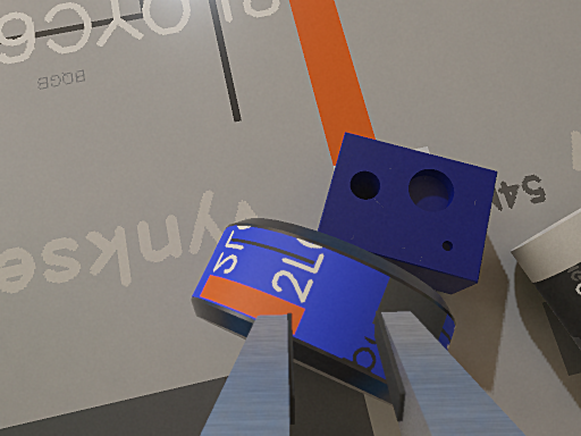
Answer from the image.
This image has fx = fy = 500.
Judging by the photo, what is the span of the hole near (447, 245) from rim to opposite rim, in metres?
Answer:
around 0.004 m
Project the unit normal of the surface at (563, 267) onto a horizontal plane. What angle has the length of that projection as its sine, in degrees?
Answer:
around 55°
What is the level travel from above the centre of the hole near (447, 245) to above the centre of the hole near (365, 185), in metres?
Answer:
around 0.039 m
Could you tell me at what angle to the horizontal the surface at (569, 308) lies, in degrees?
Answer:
around 78°
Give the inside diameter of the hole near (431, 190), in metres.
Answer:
around 0.018 m
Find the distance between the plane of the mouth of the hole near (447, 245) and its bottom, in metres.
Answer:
around 0.004 m
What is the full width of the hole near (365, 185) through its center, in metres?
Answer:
around 0.012 m
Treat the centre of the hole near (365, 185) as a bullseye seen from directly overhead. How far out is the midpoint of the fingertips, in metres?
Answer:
around 0.063 m
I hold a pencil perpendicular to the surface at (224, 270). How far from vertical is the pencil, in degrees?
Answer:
around 49°
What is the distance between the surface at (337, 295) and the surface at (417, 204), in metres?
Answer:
around 0.085 m
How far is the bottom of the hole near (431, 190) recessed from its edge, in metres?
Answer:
around 0.007 m
